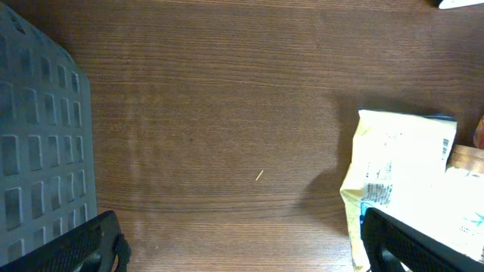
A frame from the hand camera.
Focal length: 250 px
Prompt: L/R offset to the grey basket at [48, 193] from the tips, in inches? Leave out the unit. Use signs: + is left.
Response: 7

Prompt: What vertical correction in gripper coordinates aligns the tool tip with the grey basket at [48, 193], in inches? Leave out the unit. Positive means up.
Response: -3

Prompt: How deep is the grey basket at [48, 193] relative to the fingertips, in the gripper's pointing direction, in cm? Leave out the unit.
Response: 10

